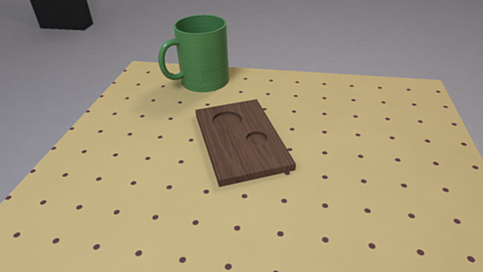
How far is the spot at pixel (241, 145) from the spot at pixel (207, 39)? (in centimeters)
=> 18
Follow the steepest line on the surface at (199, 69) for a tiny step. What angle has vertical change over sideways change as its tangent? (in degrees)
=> 90
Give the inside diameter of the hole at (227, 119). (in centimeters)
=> 4
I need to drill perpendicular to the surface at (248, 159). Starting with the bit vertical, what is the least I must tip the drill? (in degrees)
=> 0
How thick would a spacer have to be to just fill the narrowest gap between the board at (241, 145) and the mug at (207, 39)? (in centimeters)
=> 6
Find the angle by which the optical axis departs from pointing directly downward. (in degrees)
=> 52
